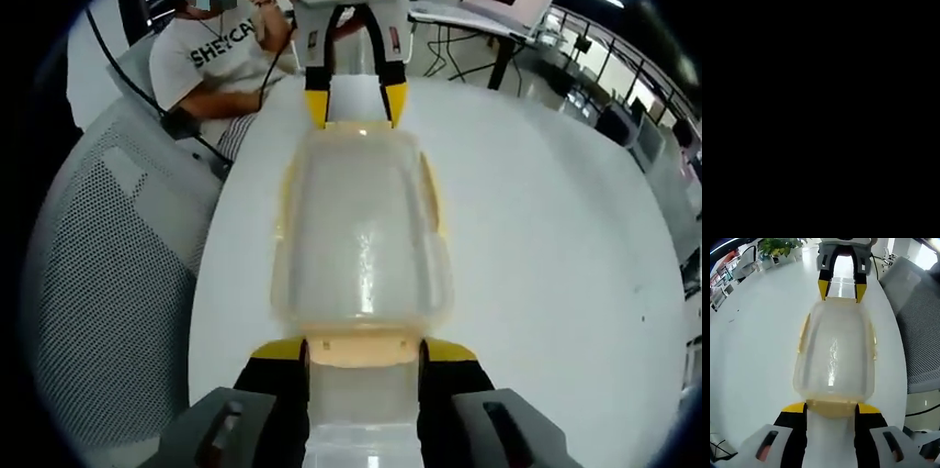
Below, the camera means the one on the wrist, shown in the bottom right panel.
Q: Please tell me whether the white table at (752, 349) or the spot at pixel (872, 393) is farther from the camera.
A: the white table at (752, 349)
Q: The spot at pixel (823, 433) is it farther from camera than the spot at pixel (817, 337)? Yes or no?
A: no
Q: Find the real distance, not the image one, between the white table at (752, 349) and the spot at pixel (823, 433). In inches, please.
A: 9.9 inches
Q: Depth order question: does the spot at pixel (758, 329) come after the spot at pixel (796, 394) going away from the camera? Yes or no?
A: yes
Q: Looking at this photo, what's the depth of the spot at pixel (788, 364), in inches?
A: 7.4 inches
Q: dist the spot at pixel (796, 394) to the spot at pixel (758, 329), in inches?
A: 8.3 inches
